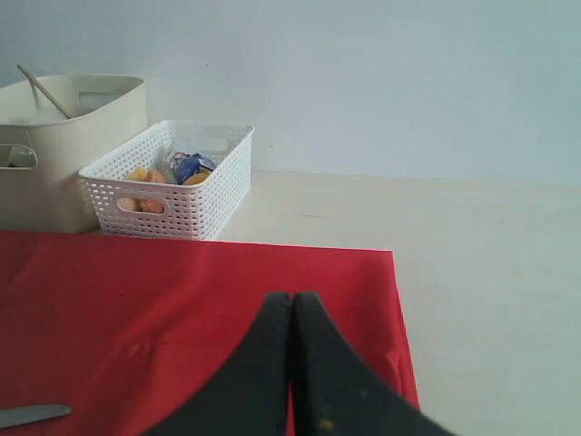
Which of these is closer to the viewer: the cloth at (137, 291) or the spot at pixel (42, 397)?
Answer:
spot at pixel (42, 397)
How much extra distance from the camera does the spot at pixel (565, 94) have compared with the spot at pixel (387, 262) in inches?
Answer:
4.4
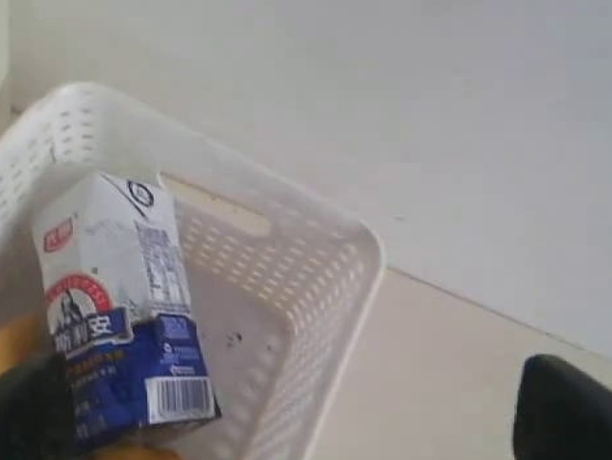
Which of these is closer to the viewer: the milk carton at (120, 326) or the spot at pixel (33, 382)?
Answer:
spot at pixel (33, 382)
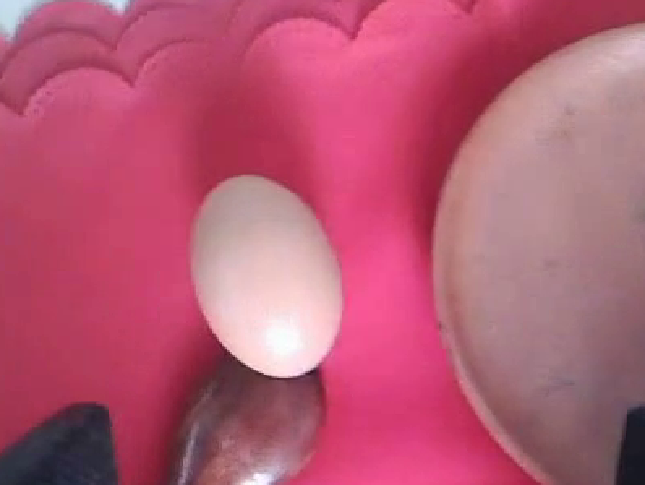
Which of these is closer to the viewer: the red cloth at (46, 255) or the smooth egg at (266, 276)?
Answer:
smooth egg
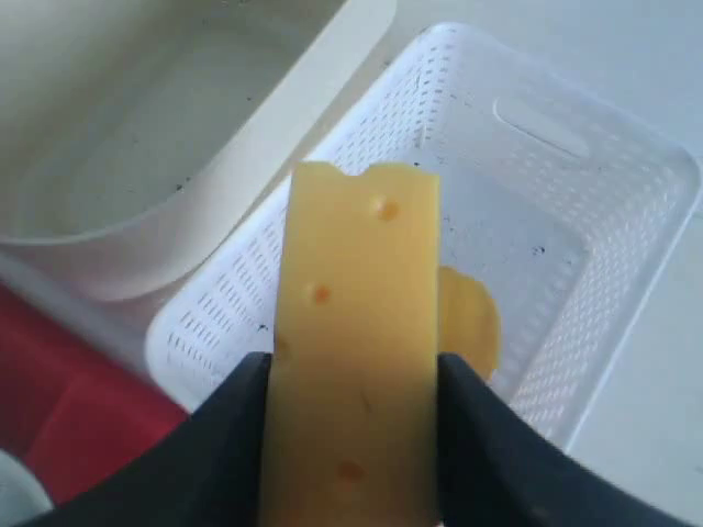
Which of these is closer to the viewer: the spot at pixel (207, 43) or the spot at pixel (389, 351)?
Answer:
spot at pixel (389, 351)
